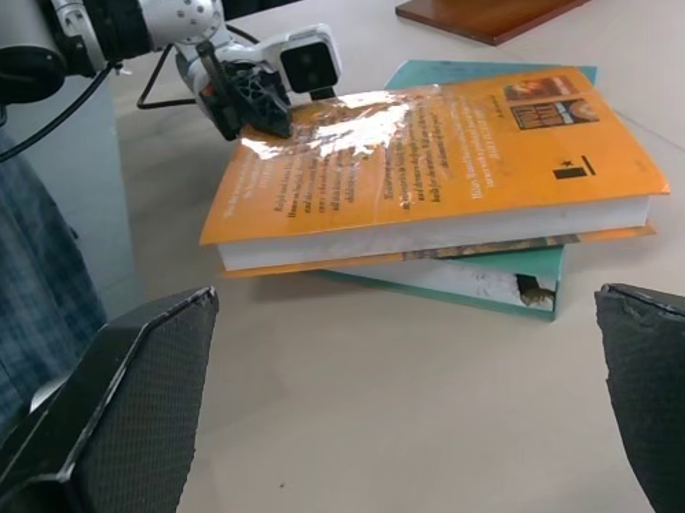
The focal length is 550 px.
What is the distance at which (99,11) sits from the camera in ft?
1.249

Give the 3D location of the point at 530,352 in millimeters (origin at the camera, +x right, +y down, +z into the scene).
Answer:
(92, 47, 262)

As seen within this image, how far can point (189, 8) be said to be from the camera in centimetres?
39.3

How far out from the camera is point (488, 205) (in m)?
0.276

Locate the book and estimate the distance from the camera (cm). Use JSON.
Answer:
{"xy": [432, 151], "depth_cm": 32.2}

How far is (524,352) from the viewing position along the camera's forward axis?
262 millimetres

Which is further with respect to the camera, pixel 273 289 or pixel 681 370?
pixel 273 289

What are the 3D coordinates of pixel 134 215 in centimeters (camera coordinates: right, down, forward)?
(-16.2, -3.2, 42.1)

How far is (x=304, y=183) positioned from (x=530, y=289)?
0.142 metres

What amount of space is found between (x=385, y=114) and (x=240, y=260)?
0.147 metres

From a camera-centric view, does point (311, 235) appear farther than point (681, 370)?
Yes

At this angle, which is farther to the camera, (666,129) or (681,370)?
(666,129)

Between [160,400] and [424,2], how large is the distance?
0.661 metres

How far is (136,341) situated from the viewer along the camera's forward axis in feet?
0.239

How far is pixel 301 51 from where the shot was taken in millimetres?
416

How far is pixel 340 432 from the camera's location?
0.813 ft

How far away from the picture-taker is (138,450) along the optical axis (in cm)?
6.9

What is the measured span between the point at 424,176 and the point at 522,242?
65mm
